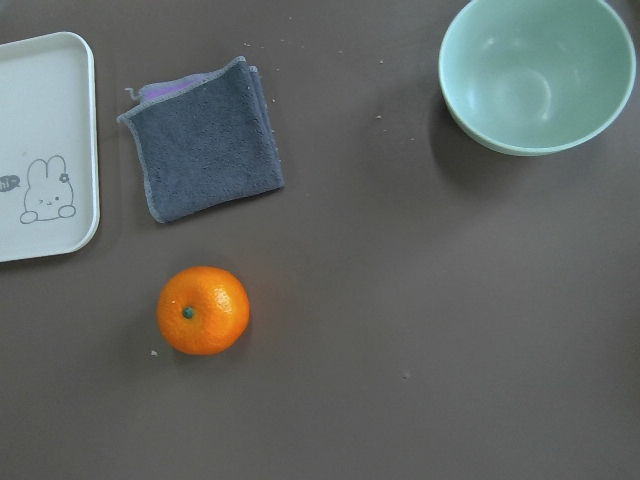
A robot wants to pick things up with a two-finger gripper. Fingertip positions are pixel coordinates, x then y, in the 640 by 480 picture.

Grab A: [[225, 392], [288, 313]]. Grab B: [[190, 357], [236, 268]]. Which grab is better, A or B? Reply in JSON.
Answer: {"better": "B", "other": "misses"}

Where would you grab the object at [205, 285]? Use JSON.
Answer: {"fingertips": [[207, 255], [208, 366]]}

